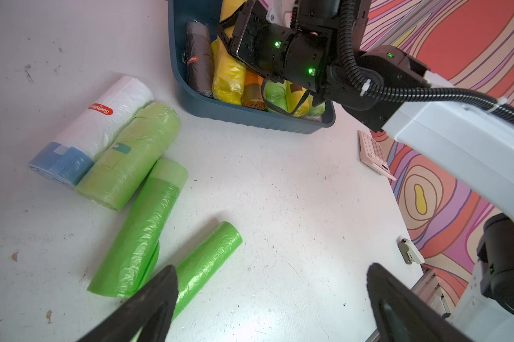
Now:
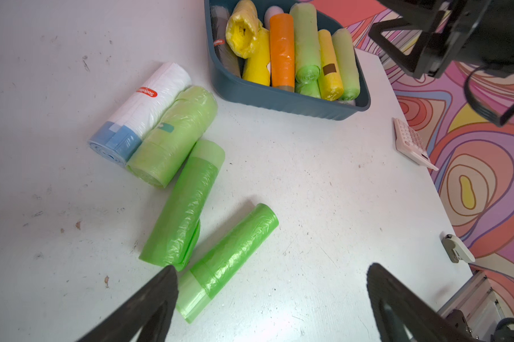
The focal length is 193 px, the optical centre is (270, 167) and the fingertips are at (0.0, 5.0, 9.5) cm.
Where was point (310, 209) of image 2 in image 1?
[276, 223]
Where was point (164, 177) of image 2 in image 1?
[119, 201]
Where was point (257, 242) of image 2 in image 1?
[219, 262]
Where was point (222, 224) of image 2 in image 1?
[184, 244]
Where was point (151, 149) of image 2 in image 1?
[103, 173]
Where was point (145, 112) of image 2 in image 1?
[98, 131]
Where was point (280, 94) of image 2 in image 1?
[247, 112]
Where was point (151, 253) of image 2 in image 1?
[101, 284]
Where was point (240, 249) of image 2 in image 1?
[201, 271]
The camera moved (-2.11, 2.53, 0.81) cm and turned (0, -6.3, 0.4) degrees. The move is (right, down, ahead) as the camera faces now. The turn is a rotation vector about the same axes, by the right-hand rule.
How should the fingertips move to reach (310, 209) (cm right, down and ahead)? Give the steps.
Match in image 1: (276, 223)
Lens distortion: small, but non-square pixels can throw off triangulation
Estimated depth ≈ 34.7 cm
Right of the camera ≈ 7.3 cm
Down from the camera ≈ 7.1 cm
From the fingertips = (right, down, depth) − fingertips = (7.3, 7.1, 34.7) − (0.0, 5.0, 9.5) = (7.3, 2.1, 25.2) cm
Between the fingers? no
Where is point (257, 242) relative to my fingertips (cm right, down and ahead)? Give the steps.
Match in image 1: (219, 262)
Lens distortion: small, but non-square pixels can throw off triangulation
Estimated depth ≈ 25.0 cm
Right of the camera ≈ -1.7 cm
Down from the camera ≈ 9.1 cm
From the fingertips = (right, down, depth) − fingertips = (-1.7, 9.1, 25.0) − (0.0, 5.0, 9.5) = (-1.7, 4.1, 15.5) cm
Between the fingers? no
